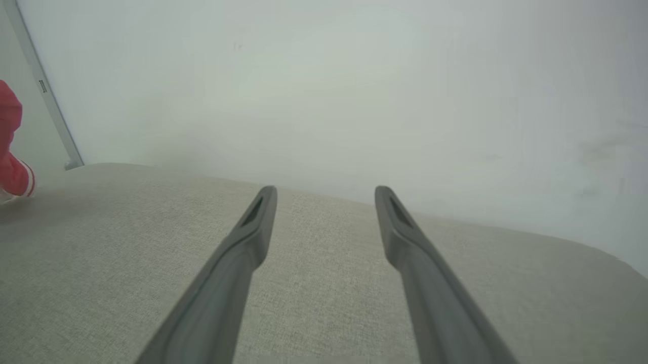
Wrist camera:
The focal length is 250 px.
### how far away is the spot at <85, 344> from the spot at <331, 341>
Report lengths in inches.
About 8.9 inches, straight-line.

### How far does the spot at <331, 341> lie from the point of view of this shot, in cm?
Depth: 22.4 centimetres.

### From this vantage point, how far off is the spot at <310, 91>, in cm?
It's 53.5 centimetres away.

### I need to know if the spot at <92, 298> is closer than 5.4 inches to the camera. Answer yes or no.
no

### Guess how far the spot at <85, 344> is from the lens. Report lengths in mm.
Estimated at 211 millimetres.

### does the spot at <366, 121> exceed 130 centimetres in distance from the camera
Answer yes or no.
no

